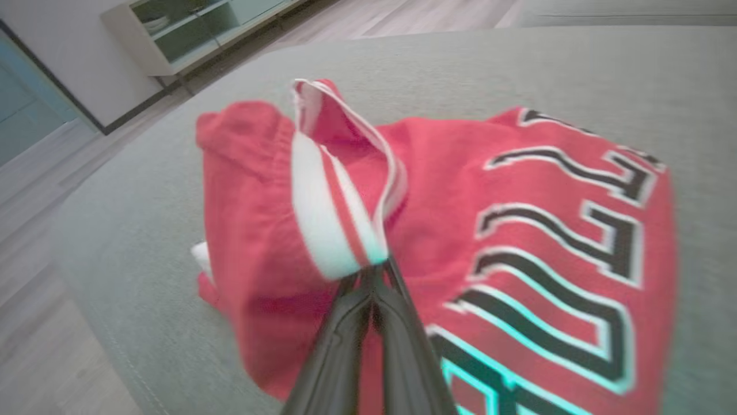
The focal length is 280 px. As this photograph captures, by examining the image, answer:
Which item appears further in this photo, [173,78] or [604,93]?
[173,78]

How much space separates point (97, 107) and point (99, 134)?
0.194 metres

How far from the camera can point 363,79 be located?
28.2 centimetres

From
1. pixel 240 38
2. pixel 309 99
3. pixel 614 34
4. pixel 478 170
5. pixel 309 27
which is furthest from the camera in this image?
pixel 309 27

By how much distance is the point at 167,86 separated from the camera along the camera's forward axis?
1.813 metres

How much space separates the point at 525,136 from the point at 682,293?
8.5 cm

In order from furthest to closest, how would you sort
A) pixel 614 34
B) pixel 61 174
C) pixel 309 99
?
1. pixel 61 174
2. pixel 614 34
3. pixel 309 99

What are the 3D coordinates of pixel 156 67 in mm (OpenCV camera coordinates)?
(-1232, -948, 1599)

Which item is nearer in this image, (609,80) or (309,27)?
(609,80)

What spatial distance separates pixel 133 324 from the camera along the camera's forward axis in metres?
0.193

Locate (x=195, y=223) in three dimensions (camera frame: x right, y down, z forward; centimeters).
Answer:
(-13.6, -0.5, 22.2)

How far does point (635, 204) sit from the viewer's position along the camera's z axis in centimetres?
10.3

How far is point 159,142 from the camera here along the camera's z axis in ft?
1.143

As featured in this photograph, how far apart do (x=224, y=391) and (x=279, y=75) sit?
36.6cm

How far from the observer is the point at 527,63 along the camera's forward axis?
221mm

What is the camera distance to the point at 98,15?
1458 millimetres

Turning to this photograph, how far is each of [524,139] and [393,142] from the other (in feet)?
0.205

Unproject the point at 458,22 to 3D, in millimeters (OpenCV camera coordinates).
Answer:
(434, -1009, 1352)

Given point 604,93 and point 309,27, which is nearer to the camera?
point 604,93

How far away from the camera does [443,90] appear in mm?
225

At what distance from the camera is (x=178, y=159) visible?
0.297 metres

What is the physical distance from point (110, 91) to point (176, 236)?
2.152 meters

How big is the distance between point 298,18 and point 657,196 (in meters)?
2.854
